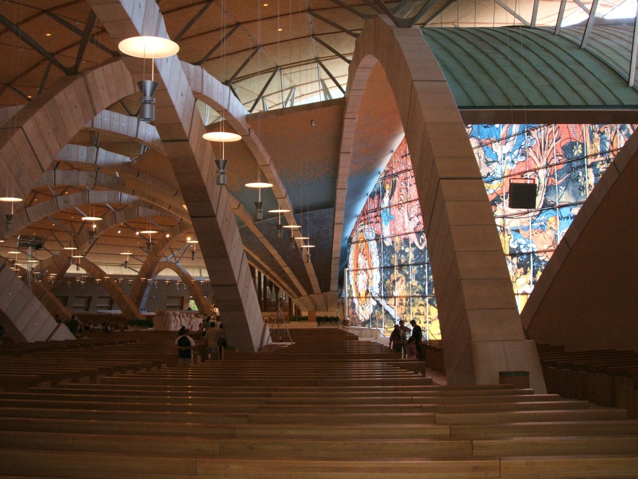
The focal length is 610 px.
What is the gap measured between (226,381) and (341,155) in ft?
68.4

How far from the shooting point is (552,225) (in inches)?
864

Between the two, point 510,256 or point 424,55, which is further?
point 510,256

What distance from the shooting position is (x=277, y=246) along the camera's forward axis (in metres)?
37.1

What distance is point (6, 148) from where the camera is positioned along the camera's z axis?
1295cm

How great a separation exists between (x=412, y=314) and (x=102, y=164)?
670 inches

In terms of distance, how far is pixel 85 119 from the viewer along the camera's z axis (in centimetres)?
1478

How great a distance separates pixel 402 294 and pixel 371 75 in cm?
1481

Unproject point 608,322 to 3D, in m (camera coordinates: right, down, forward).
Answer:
(7.12, 2.05, 14.91)

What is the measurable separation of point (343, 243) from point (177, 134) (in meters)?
28.0

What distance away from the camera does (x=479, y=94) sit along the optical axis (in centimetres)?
1432

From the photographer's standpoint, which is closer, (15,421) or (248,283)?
(15,421)

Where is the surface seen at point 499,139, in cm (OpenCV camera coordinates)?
(741, -412, 2484)

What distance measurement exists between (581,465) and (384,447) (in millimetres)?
1108

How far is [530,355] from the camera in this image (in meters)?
8.93

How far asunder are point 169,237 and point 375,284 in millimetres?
16711

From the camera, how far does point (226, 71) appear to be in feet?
84.6

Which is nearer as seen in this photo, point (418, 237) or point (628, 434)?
point (628, 434)

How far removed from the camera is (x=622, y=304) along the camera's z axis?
1431 cm

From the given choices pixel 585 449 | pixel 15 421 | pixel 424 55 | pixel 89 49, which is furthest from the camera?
pixel 89 49

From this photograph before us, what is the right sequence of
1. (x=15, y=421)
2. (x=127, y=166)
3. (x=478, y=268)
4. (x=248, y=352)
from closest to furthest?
(x=15, y=421)
(x=478, y=268)
(x=248, y=352)
(x=127, y=166)

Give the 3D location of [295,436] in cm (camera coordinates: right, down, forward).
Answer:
(-16, 134, 412)

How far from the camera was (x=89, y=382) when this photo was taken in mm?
9883
